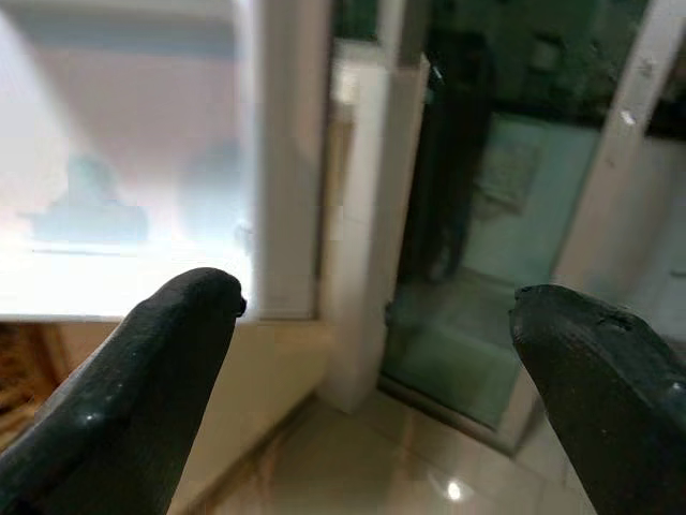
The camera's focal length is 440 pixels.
The point at x=137, y=93 is at a depth of 281 millimetres.
The distance from the camera to the point at x=77, y=192 comes out to 308 millimetres.
The camera sees the point at x=93, y=25 at a depth of 260 millimetres.
